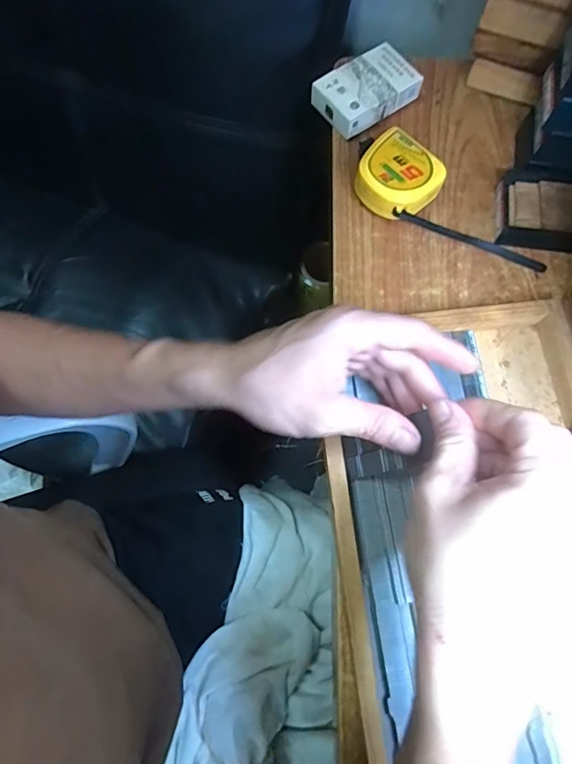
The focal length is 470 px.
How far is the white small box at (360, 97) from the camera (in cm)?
44.9
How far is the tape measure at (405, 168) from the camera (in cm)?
41.4
